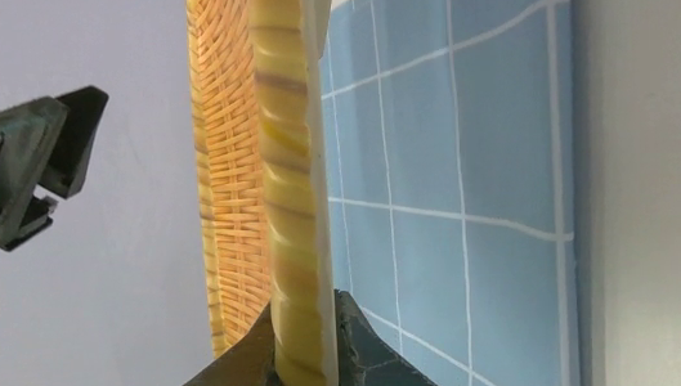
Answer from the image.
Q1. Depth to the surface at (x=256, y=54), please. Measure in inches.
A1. about 3.3 in

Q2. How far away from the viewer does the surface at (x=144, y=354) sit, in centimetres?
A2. about 84.5 cm

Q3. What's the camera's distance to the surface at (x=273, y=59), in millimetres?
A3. about 83 mm

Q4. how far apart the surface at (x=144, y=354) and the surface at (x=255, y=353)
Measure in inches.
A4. about 32.9 in

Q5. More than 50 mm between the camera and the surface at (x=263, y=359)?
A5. yes

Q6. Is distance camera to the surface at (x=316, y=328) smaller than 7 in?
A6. yes

